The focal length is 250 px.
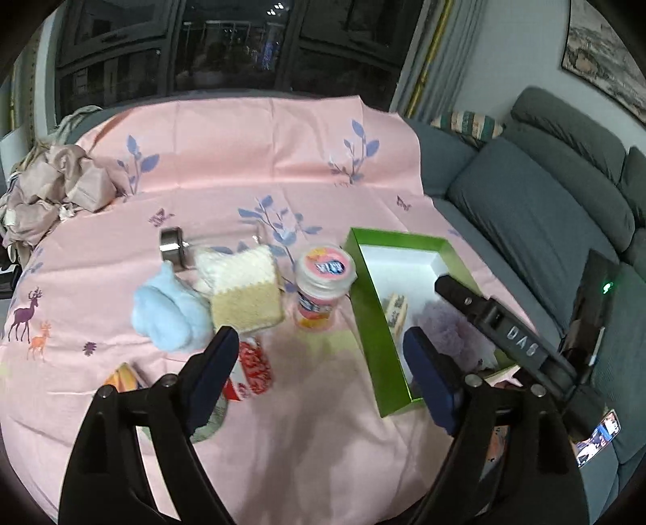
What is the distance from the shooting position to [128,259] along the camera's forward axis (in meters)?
0.32

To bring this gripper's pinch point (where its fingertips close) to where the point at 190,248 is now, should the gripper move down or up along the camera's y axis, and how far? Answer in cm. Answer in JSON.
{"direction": "up", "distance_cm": 5.7}

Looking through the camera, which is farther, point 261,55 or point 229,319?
point 261,55

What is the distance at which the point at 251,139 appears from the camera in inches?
20.55

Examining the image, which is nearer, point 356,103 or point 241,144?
point 241,144

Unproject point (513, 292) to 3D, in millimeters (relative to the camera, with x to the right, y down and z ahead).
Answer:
(506, 75, 517)

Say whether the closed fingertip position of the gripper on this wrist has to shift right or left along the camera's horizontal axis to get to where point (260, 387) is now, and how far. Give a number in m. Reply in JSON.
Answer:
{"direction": "left", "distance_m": 0.064}

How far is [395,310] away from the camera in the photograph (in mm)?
295

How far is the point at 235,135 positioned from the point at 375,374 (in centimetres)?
56.3

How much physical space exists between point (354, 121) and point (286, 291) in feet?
1.63

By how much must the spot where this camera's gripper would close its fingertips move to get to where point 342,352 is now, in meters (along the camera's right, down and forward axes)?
(0.024, 0.076, 0.168)

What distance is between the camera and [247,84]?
0.94 m

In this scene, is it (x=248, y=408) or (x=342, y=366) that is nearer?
(x=248, y=408)

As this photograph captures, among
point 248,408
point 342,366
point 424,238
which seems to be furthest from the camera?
point 424,238

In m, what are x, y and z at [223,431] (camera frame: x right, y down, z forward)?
(-0.105, 0.174, 0.199)

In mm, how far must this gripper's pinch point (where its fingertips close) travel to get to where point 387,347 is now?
144

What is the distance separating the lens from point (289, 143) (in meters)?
0.56

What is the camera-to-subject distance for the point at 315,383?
10.34 inches

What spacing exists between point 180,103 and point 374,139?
20.71 inches

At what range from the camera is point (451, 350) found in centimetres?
26.4

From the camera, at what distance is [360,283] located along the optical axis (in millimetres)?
329

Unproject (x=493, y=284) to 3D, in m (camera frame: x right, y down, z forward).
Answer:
(0.412, 0.049, 0.501)

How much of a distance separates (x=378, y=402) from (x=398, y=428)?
4.4 centimetres

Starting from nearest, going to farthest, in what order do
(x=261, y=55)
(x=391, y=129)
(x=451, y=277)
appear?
(x=451, y=277) → (x=391, y=129) → (x=261, y=55)

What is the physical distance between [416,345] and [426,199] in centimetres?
71.6

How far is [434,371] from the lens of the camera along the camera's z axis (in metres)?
0.08

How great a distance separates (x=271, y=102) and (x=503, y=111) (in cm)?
116.2
